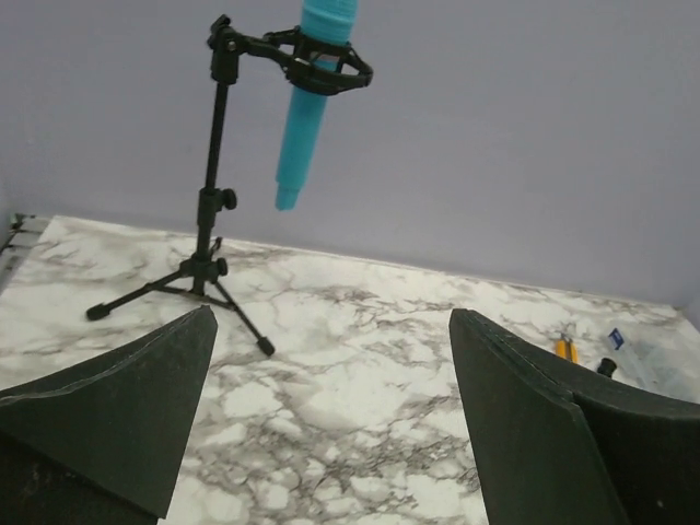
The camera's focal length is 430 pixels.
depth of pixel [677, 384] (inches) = 26.0
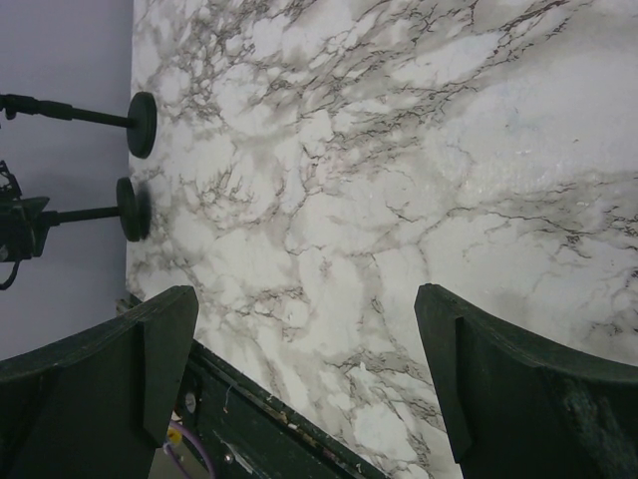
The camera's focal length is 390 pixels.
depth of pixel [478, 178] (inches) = 9.1
